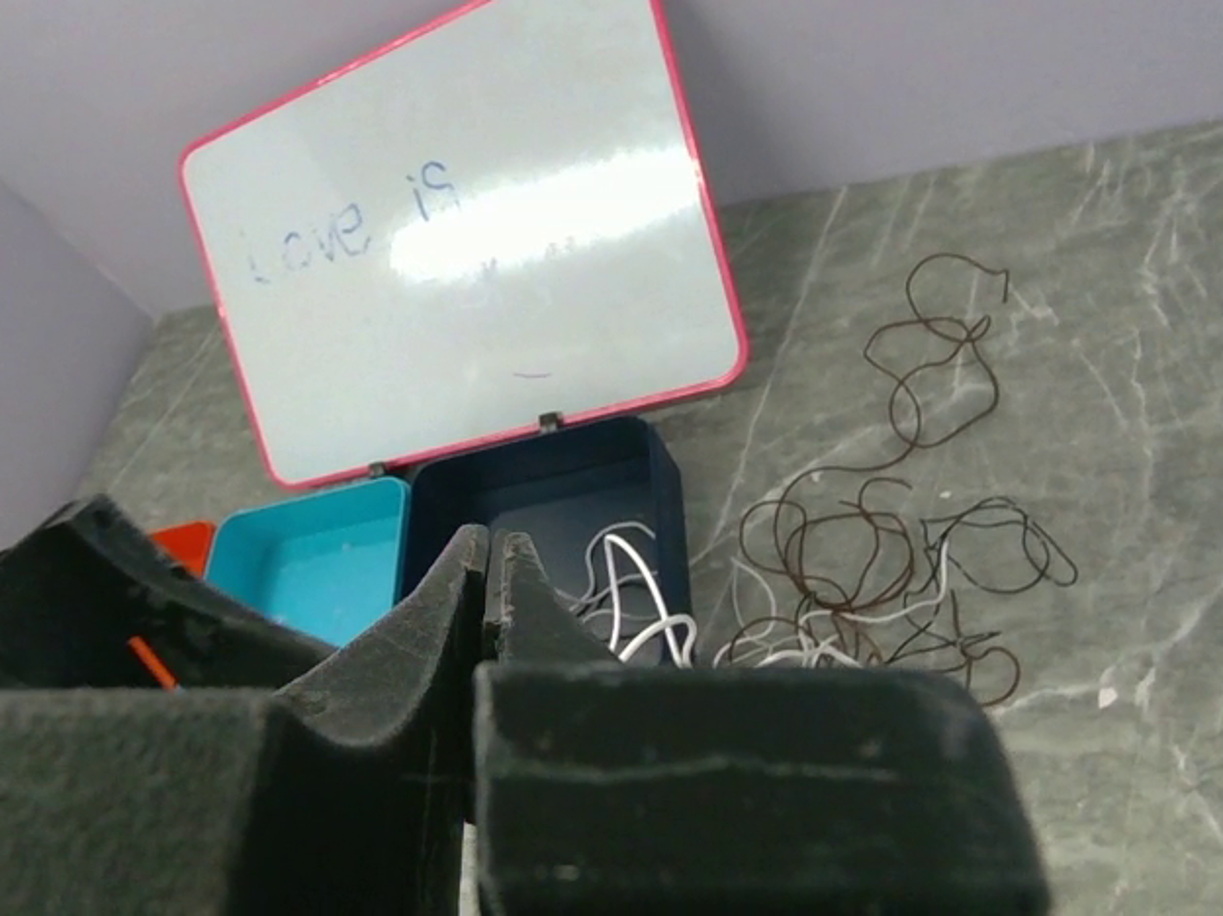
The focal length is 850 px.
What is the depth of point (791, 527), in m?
0.535
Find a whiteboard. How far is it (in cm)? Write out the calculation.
Position in the image: (454, 222)
Edge pixels: (405, 38), (510, 437)
Size in pixels = √((510 - 405)² + (437 - 38)²) = 413 px
True size ≈ 29.6 cm
Depth = focal length · true size / size in pixels = 850 · 29.6 / 413 = 60.9 cm
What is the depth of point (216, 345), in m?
0.930
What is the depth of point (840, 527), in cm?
52.0
